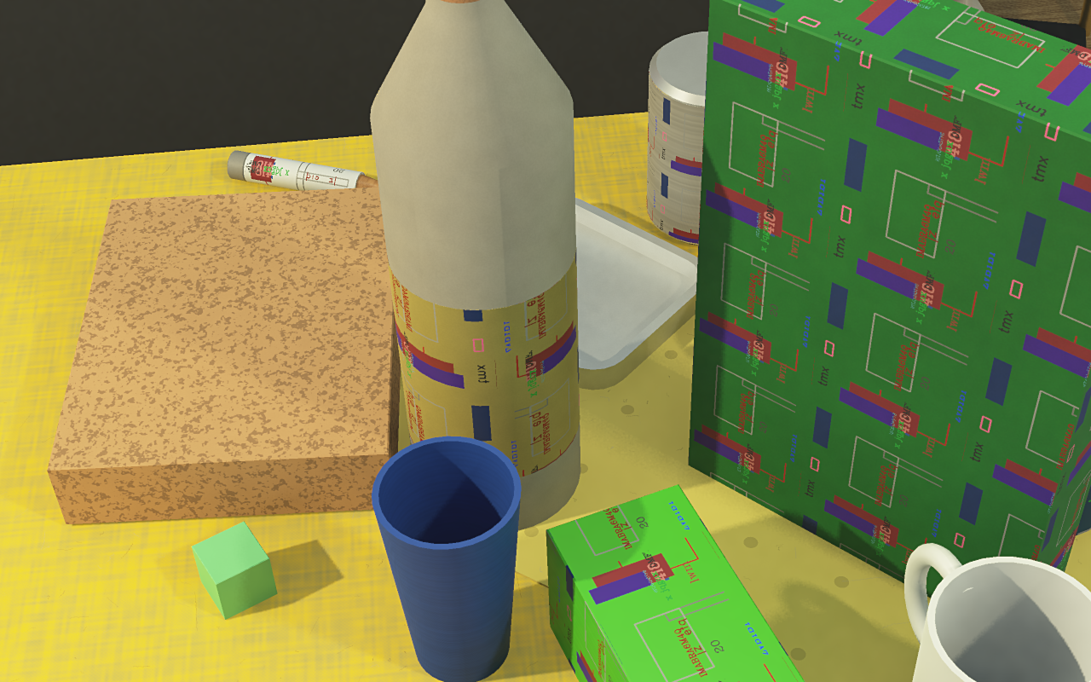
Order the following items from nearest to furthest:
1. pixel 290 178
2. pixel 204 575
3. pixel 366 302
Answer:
pixel 204 575, pixel 366 302, pixel 290 178

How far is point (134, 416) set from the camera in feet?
2.801

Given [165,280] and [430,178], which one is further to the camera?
[165,280]

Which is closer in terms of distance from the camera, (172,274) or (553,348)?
(553,348)

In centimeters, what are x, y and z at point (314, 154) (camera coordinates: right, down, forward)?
(-15.1, -12.2, 108.4)

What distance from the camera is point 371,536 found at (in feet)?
2.788

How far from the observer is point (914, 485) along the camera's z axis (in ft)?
2.523

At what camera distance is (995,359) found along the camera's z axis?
0.691 metres

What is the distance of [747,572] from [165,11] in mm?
716

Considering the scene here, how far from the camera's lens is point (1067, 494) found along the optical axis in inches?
29.03

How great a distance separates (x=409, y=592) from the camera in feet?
2.414

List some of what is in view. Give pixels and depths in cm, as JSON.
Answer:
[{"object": "block", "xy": [234, 569], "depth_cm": 80.0}, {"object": "marker", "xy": [293, 173], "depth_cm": 104.2}]

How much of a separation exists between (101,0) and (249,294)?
466 mm

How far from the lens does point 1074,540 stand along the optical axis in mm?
833

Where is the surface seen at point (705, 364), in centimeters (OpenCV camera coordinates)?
(7.9, 1.2, 81.8)

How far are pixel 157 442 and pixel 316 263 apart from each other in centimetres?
15.1

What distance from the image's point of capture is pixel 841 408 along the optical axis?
2.531 ft

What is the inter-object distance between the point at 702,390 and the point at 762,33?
21.9 centimetres
